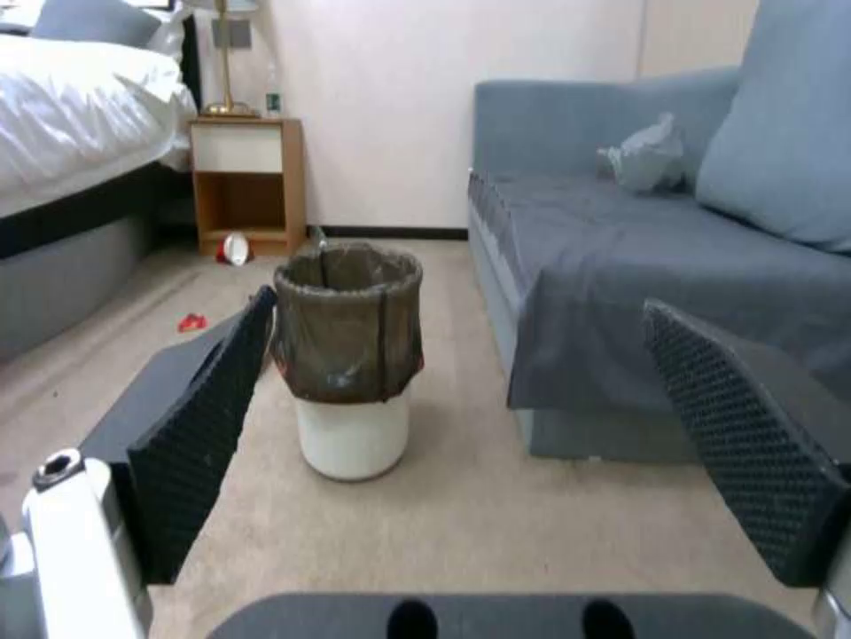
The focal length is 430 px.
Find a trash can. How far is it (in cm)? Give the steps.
Position in the image: (347, 351)
Endpoints: (277, 362), (422, 360)
Span in pixels = √((422 − 277)² + (362 − 360)²) = 145 px
Actual span ≈ 23.2 cm
Distance from the camera = focal length × actual span / span in pixels = 430 × 23.2 / 145 = 68.8 cm
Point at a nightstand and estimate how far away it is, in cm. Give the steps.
Position in the image: (246, 161)
Endpoints: (194, 185), (303, 185)
Span in pixels = 303 − 194 = 109 px
Actual span ≈ 42.7 cm
Distance from the camera = focal length × actual span / span in pixels = 430 × 42.7 / 109 = 168.4 cm
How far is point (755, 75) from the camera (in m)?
1.021
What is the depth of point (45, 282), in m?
1.096
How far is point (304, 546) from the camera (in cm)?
58.5
